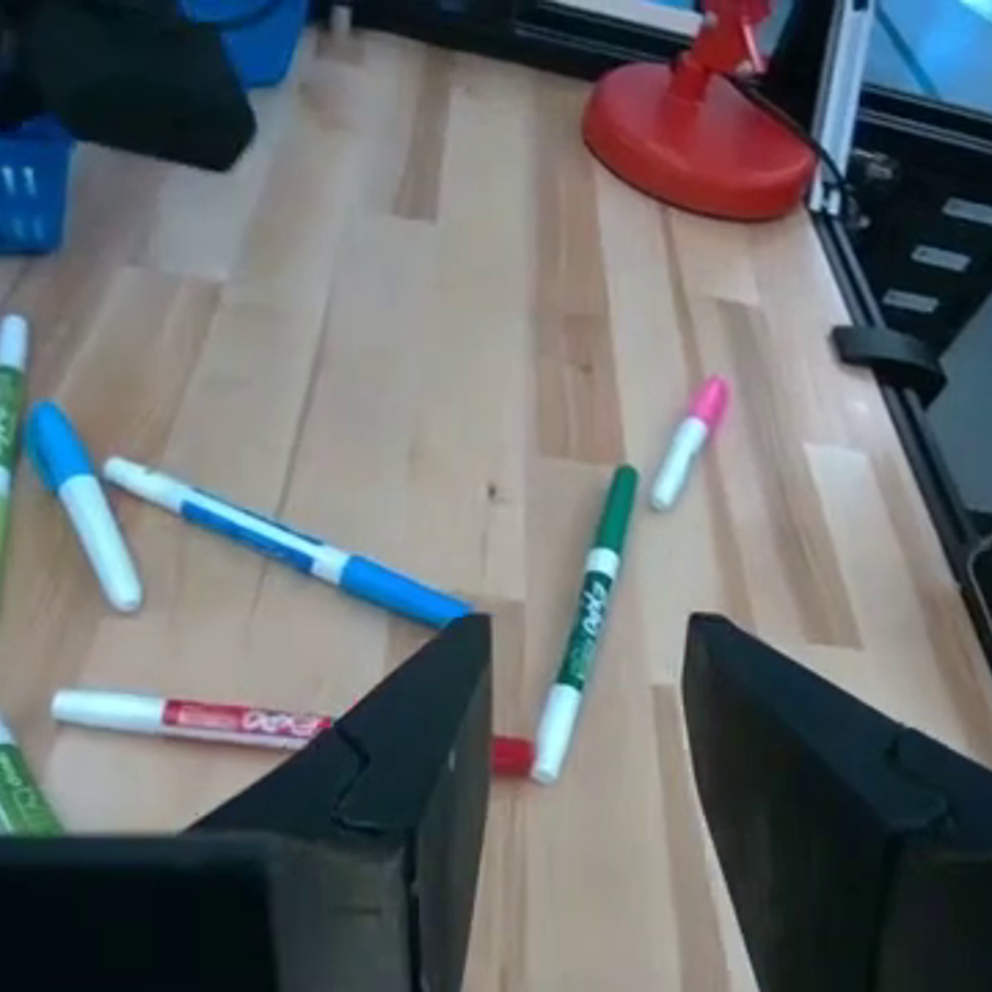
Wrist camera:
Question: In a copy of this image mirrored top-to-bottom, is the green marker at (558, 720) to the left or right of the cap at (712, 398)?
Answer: left

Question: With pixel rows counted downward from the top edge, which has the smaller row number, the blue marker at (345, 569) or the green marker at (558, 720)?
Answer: the blue marker

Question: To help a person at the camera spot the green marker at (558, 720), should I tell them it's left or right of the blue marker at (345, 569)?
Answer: right

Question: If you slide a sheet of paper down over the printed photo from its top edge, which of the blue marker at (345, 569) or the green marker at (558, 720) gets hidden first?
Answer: the blue marker

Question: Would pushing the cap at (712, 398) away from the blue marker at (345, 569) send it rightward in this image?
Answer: yes

